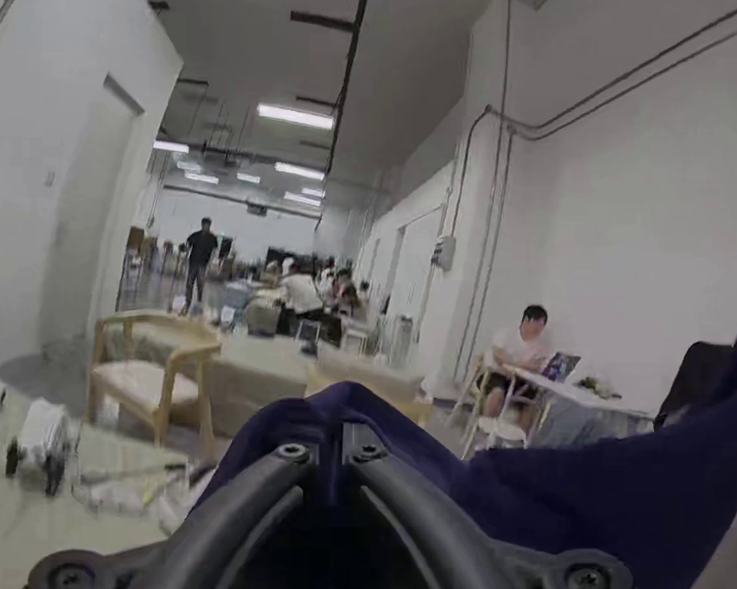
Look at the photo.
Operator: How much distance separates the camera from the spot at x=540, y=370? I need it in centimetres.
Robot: 261.8
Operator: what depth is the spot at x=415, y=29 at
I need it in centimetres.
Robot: 482.3
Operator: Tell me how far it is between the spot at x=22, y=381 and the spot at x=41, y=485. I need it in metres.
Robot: 1.751
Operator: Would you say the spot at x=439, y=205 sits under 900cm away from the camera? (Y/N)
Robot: Y.
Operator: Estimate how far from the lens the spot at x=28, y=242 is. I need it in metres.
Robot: 1.727
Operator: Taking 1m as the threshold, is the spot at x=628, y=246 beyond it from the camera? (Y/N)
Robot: Y.
